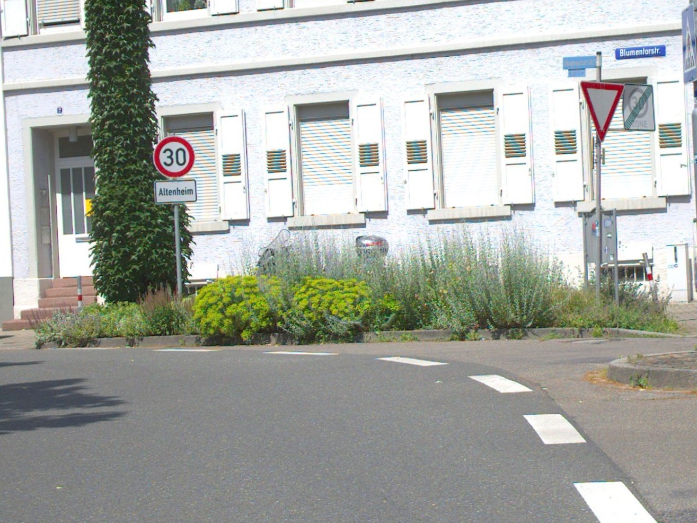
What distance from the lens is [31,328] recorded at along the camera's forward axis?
3252 centimetres

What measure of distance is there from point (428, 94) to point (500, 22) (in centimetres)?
169

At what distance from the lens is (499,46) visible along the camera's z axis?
1161 inches

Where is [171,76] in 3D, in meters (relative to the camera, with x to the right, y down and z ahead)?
(-3.10, -3.22, 31.88)

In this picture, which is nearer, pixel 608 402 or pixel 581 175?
pixel 608 402

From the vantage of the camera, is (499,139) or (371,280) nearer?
(371,280)

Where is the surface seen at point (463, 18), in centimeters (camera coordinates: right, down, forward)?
(189, -396, 2976)

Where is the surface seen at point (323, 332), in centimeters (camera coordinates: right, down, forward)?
(-32, 90, 2309)

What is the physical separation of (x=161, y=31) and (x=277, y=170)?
513 centimetres

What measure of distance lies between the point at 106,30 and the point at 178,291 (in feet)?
24.9

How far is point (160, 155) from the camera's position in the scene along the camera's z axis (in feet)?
87.2

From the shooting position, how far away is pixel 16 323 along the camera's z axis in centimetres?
3331

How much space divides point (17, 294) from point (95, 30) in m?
4.97

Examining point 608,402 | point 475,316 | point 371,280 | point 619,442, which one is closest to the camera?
point 619,442

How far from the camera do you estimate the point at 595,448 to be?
10573 mm

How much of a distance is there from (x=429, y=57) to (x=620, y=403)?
688 inches

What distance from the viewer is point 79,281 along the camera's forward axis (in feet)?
109

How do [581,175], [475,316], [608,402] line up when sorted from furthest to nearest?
[581,175], [475,316], [608,402]

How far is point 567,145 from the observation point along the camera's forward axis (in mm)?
29038

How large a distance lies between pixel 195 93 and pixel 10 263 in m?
4.83

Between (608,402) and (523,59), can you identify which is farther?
(523,59)

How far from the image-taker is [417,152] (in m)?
30.1

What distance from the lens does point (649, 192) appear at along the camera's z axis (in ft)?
94.4
